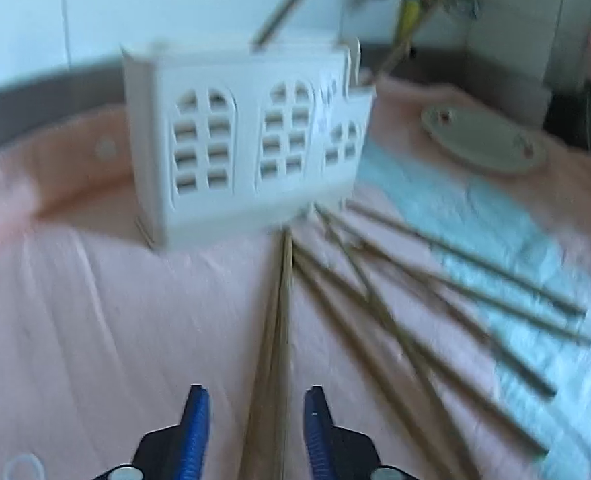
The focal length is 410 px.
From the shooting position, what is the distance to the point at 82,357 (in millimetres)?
205

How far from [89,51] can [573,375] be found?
1.555ft

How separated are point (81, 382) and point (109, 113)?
24.0 centimetres

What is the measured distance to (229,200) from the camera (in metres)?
0.29

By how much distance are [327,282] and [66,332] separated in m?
0.17

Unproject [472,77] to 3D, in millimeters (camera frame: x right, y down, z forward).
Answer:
(317, -296, 654)

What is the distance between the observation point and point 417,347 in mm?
246

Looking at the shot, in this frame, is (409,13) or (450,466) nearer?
(450,466)

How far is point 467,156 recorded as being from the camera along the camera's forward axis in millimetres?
470

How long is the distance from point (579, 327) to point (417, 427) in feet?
0.65

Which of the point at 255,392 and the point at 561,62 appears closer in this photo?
the point at 255,392

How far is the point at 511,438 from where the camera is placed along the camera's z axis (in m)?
0.20

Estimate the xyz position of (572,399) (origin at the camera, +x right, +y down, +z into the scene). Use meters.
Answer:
(0.195, 0.101, 0.224)

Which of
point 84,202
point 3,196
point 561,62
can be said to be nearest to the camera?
point 3,196

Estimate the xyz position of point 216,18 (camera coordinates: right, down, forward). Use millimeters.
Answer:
(-74, -229, 376)

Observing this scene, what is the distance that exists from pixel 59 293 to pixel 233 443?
0.15 meters

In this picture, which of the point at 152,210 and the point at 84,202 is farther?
the point at 84,202

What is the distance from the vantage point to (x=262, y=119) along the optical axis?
0.876 ft

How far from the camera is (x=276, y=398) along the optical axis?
20.5 centimetres

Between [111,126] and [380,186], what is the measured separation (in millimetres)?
263

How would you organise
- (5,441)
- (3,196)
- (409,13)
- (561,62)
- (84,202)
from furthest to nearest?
(561,62) > (409,13) > (84,202) > (3,196) > (5,441)

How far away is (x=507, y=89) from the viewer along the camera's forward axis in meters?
0.61

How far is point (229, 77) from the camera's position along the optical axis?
0.24 metres
